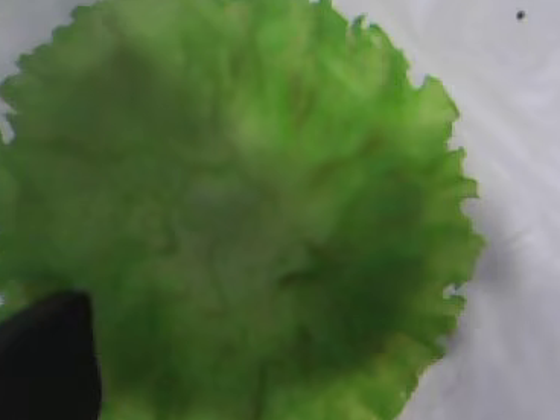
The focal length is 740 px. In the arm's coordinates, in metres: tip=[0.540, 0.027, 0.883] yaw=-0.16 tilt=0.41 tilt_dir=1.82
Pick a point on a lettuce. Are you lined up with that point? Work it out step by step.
Lettuce: pixel (225, 222)
Spot straight below the gripper: (405, 295)
Error right in the picture: about -0.041 m
Error up in the picture: about 0.016 m
Picture right, in the arm's axes = (cos(yaw), sin(yaw)) = (cos(-0.16), sin(-0.16)) = (0.987, -0.159)
Picture up, in the arm's axes = (-sin(yaw), cos(yaw)) = (0.159, 0.987)
Move = error right * picture right + error up * picture up = -0.041 * (0.987, -0.159) + 0.016 * (0.159, 0.987) = (-0.038, 0.022) m
Goal = tip + move = (0.540, 0.027) + (-0.038, 0.022) = (0.502, 0.049) m
Distance to move = sqrt((-0.038)^2 + 0.022^2) = 0.044 m
Lined up (within 0.02 m)? 0.044 >= 0.02, so no
